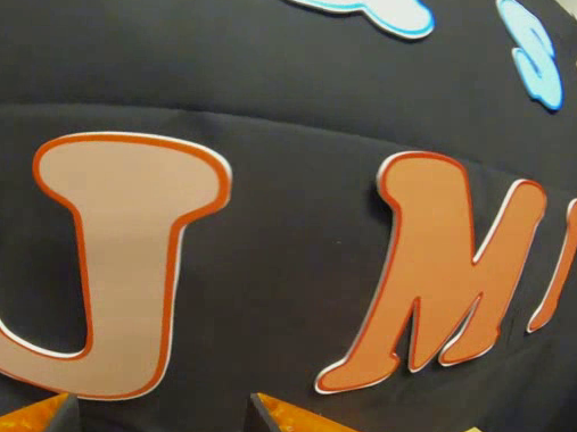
Input: Which lies at a shorter distance from the camera: the point at (x=261, y=8) or the point at (x=385, y=412)?
Output: The point at (x=261, y=8).
Input: The point at (x=326, y=301) vs the point at (x=100, y=309): is the first one nearer the camera?
Output: No.
Input: From the point at (x=385, y=412), how far is the point at (x=148, y=217), in centimeters? No need to be exact.
Output: 49cm.
Input: closest to cam between the point at (x=148, y=217) and the point at (x=396, y=8)?
Output: The point at (x=148, y=217).
Input: What's the camera depth reading for the point at (x=38, y=188), in centimeters? No need to be exact.
Output: 24cm.
Input: What's the straight distance from the point at (x=100, y=309) over to the point at (x=396, y=8), in centimeters? No need to be exact.
Output: 49cm.
